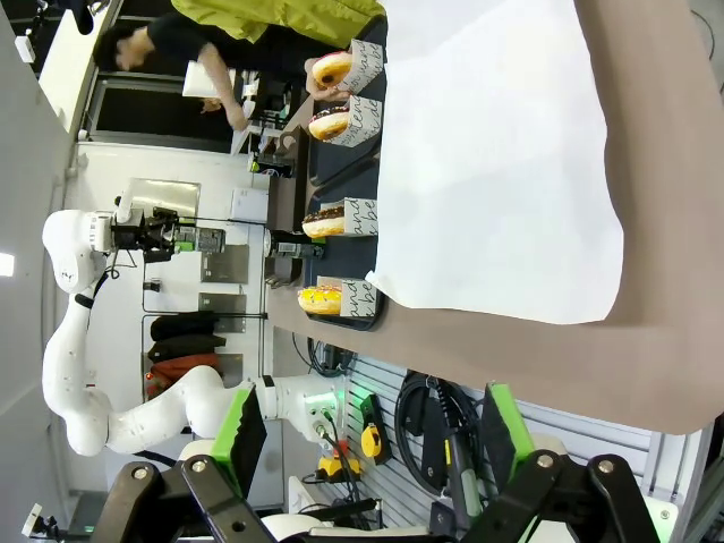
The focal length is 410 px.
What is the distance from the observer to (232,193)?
169.75 inches

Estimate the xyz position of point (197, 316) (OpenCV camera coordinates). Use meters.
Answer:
(-1.761, 0.481, 4.151)

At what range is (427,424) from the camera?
0.673m

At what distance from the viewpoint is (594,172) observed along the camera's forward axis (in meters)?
0.254

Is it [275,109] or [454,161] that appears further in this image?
[275,109]

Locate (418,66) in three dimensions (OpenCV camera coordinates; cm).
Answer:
(6.9, -25.0, 45.6)

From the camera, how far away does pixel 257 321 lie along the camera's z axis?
442.4cm

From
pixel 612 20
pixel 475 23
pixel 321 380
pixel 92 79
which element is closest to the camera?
pixel 612 20

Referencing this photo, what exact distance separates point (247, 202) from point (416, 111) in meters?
4.194

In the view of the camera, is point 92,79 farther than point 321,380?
Yes

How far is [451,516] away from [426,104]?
636mm

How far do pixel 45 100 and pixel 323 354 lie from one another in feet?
11.859

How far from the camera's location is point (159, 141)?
13.116 feet

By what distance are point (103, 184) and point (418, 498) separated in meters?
4.386

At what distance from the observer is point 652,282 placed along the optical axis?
235mm

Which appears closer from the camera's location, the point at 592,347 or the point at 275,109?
the point at 592,347

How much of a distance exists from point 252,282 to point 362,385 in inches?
144.80

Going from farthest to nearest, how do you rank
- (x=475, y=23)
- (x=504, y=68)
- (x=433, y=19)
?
(x=433, y=19) → (x=475, y=23) → (x=504, y=68)

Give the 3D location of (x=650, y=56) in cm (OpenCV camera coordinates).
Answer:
(21.7, -16.3, 22.4)

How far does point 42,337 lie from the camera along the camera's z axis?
3096 millimetres

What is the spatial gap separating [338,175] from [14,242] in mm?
3316

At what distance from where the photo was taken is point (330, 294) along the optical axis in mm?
596

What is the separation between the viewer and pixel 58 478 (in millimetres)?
3013
